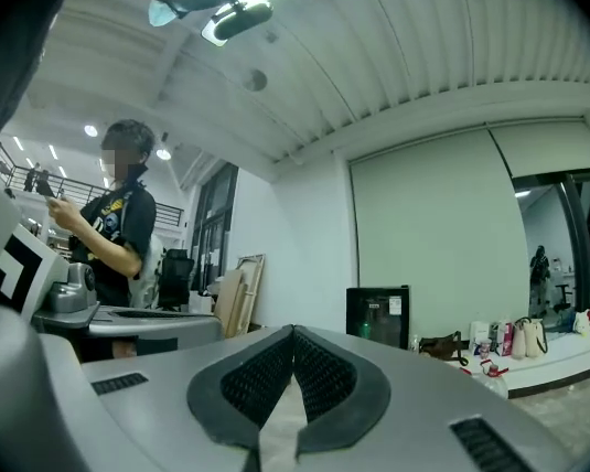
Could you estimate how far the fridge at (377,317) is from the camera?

Its depth is about 0.89 metres.

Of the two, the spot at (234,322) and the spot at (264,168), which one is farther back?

The spot at (264,168) is the farther one.

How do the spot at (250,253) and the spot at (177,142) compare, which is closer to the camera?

The spot at (250,253) is in front.

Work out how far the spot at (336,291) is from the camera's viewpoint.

I'd say 1.69 metres.

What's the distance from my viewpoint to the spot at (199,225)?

It's about 5.68 metres away.

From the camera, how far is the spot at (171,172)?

Roughly 5.77 metres.

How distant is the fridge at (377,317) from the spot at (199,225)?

Somewhere around 6.34 metres.

